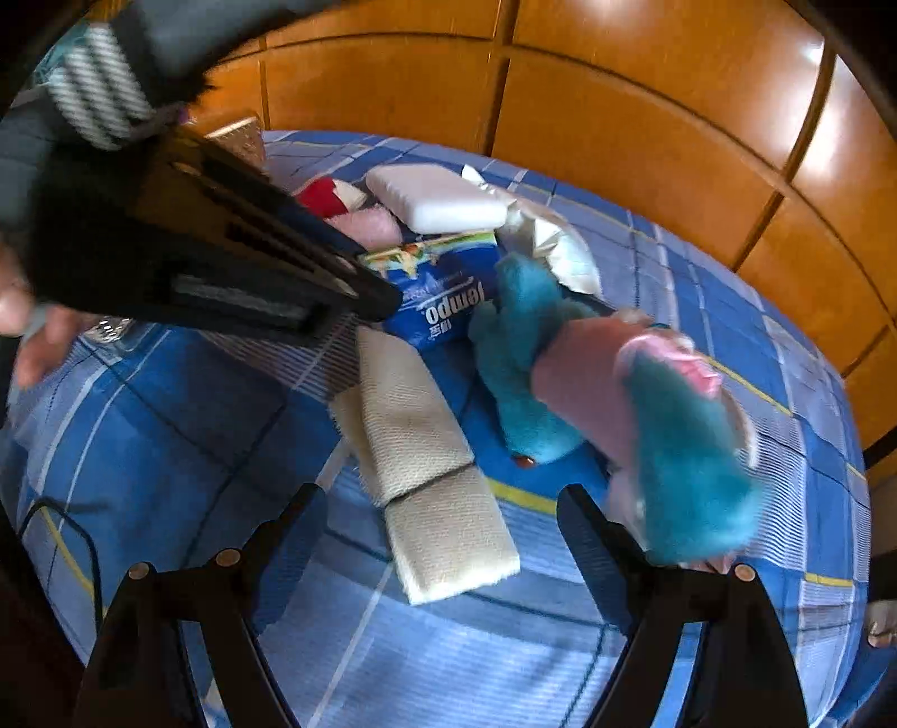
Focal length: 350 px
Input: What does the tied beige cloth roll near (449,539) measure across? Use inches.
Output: 1.8 inches
